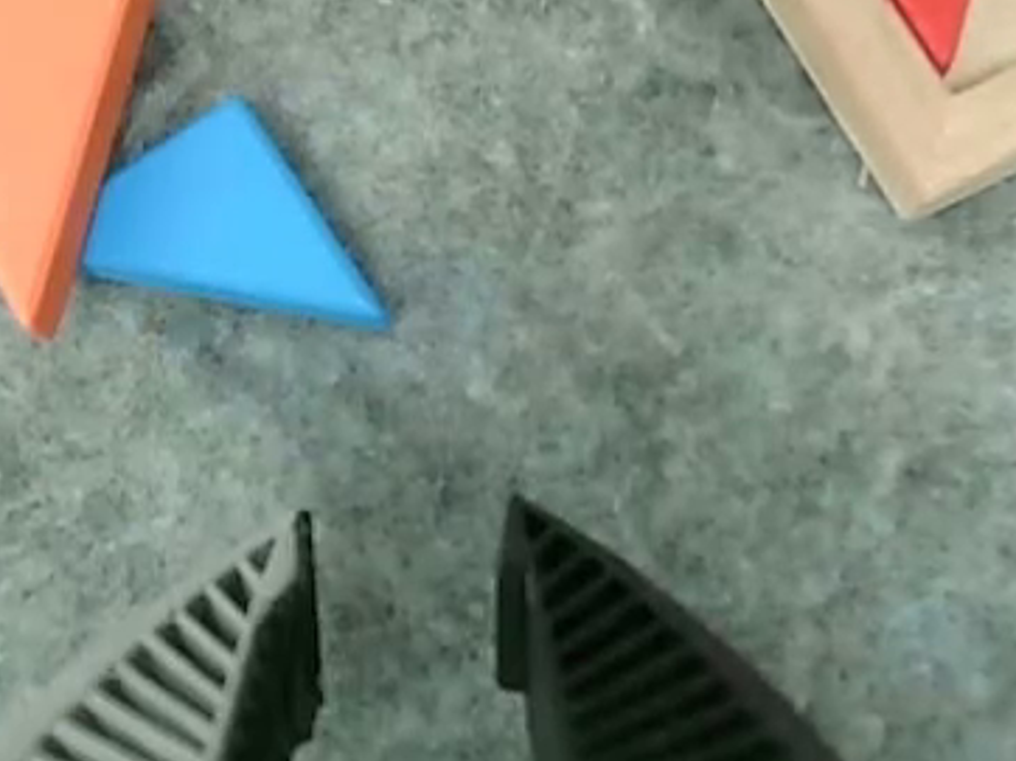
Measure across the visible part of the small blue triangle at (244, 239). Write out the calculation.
Physical size ≈ 2.1 cm
Endpoints: (233, 301), (265, 130)
Size in the image = sqrt((265 - 233)^2 + (301 - 130)^2) = 174 px
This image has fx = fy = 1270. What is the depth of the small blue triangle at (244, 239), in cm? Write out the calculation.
Distance = focal length * physical size / size in the image = 1270 * 2.1 / 174 = 15.3 cm
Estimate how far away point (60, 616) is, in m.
0.15
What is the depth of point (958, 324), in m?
0.15
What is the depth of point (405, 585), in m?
0.15
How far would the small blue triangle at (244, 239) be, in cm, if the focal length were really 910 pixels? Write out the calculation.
Distance = focal length * physical size / size in the image = 910 * 2.1 / 174 = 11.0 cm
